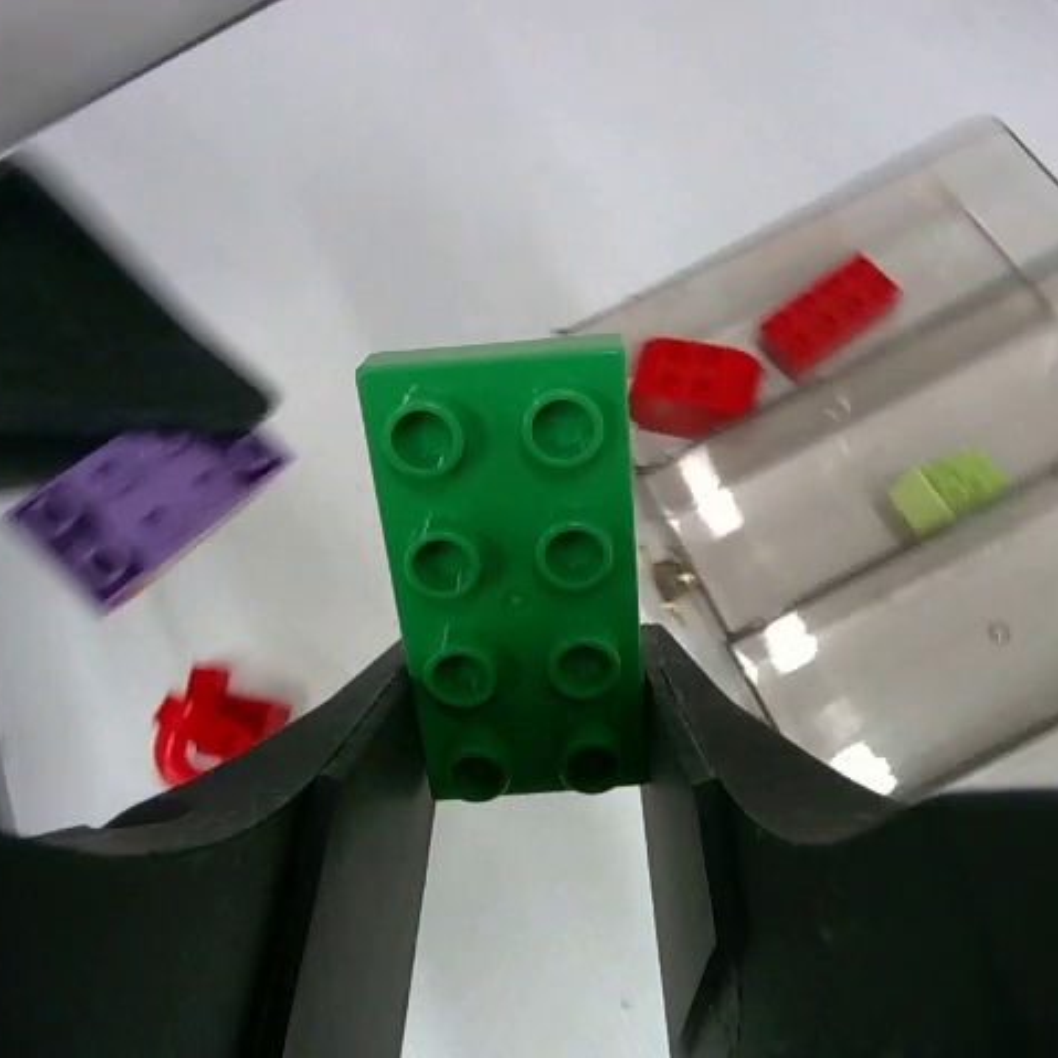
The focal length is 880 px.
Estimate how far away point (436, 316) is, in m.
0.485
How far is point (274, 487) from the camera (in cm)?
46.7
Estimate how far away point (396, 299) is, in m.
0.494
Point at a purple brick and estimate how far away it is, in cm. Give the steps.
Pixel: (142, 495)
Opposite edges: (111, 441), (193, 540)
Size in pixels = sqrt((193 - 111)**2 + (540 - 441)**2) = 129 px
Physical size ~ 3.1 cm
Distance from the camera = focal length * physical size / size in pixels = 880 * 3.1 / 129 = 21.1 cm
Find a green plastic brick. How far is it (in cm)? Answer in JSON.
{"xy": [495, 440], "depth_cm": 10.5}
